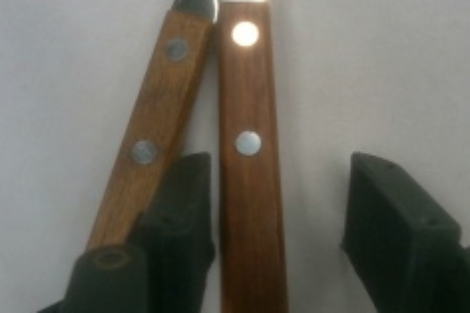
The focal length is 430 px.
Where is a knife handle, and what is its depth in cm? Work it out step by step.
Location: (251, 218)
Opposite edges: (220, 199), (280, 198)
Apparent size = sqrt((280 - 220)**2 + (199 - 198)**2) = 60 px
Real size ~ 1.2 cm
Distance from the camera = focal length * real size / apparent size = 430 * 1.2 / 60 = 8.6 cm
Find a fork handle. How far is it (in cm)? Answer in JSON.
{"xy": [158, 118], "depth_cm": 9.3}
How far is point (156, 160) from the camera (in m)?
0.09
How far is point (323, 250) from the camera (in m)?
0.11
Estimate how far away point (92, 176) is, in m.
0.12
